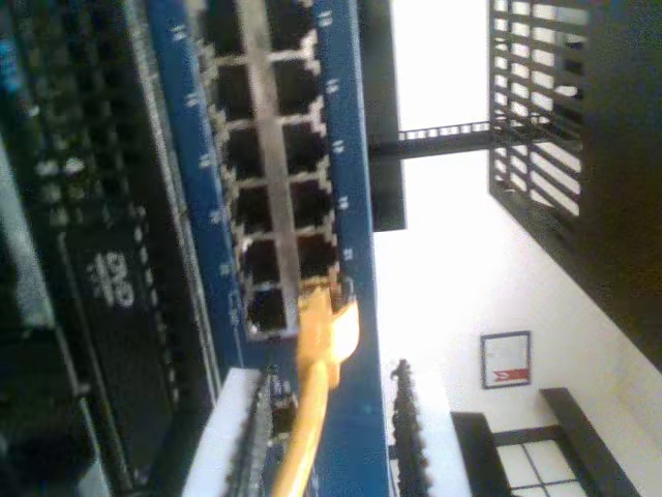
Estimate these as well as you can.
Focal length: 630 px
camera-to-blue switch at pixel x=341, y=135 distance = 5.8 inches
depth excess of the surface at x=304, y=279 over the surface at x=8, y=180 = 1.2 inches
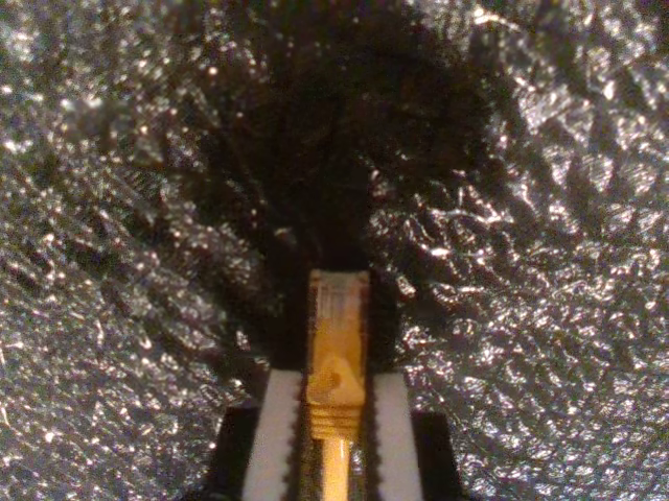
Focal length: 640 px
camera-to-black foam mat at pixel x=544, y=314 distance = 5.6 inches
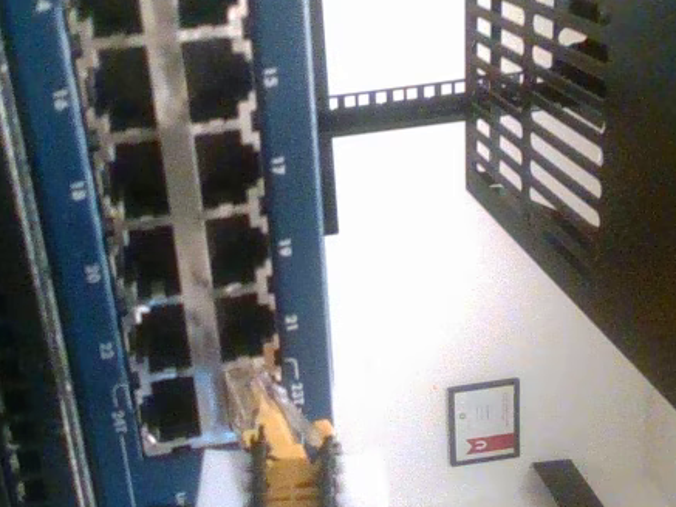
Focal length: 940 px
camera-to-surface at x=331, y=189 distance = 109.6 inches
